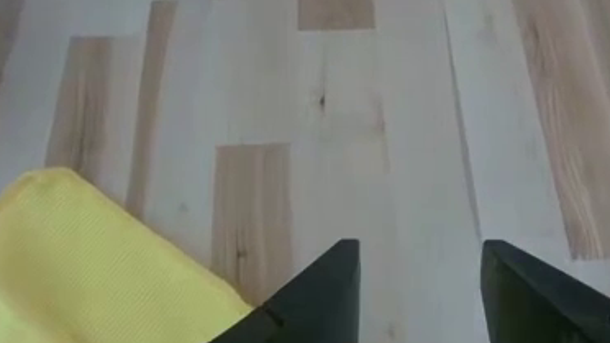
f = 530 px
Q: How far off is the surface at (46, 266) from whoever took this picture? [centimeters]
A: Estimated at 26.3 cm.
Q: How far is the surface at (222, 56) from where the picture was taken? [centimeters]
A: It's 31.2 cm away.
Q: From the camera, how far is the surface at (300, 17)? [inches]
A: The camera is 12.6 in from the surface at (300, 17).
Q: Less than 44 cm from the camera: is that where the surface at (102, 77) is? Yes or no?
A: Yes.
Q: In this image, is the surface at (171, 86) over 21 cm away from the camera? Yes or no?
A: Yes.
